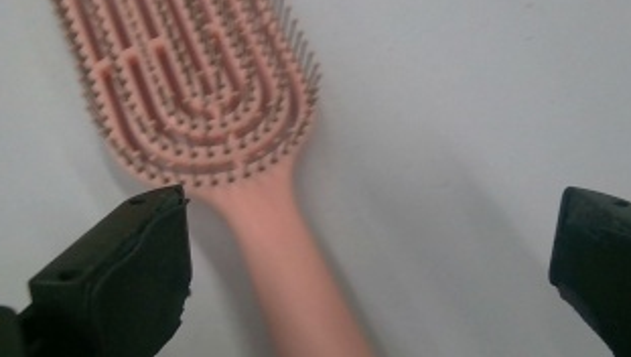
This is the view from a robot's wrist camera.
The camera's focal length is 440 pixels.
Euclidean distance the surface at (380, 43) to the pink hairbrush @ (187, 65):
7.8 centimeters.
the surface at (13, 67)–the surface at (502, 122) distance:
18.5 centimeters.
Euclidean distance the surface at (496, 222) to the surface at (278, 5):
12.2 centimeters.
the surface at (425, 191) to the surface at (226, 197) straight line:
7.3 centimeters.
